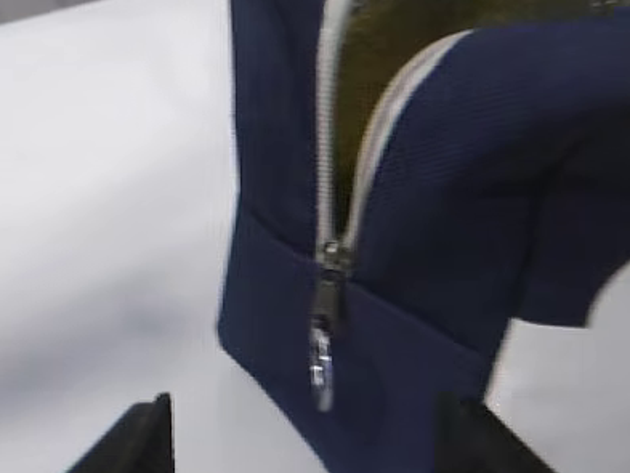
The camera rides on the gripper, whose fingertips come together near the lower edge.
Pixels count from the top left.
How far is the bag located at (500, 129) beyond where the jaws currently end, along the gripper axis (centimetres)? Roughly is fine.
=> 7 cm
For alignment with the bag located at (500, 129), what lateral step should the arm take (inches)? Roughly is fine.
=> Right by 2 in
